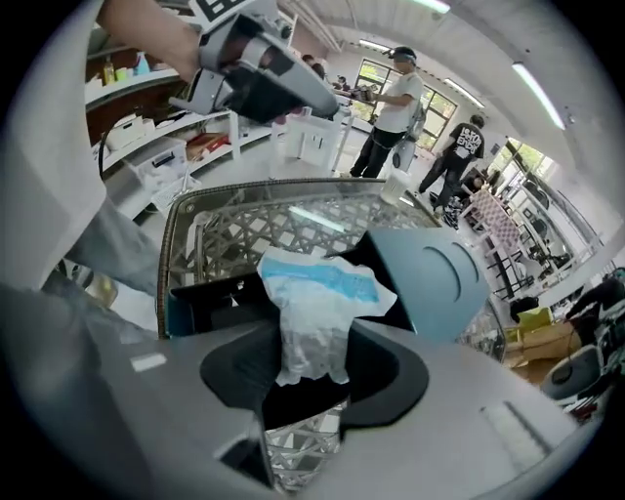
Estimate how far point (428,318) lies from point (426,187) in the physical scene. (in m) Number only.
2.72

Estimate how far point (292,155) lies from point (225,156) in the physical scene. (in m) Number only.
0.86

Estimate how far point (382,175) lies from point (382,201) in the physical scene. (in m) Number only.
2.12

